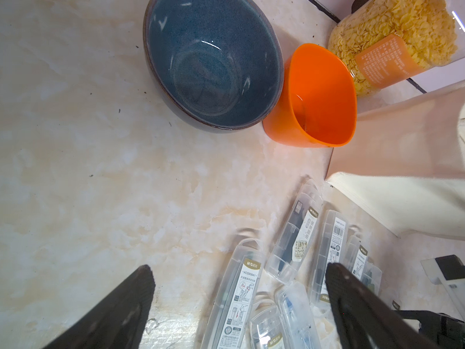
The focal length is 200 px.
Operator: To grab the canvas bag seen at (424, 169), do I steer left or right?
Robot: right
Operator: my fingertips and the blue bowl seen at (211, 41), less than 4 in apart? Answer yes or no.
Robot: no
Operator: how far ahead along the gripper direction is the canvas bag
Robot: 5.3 in
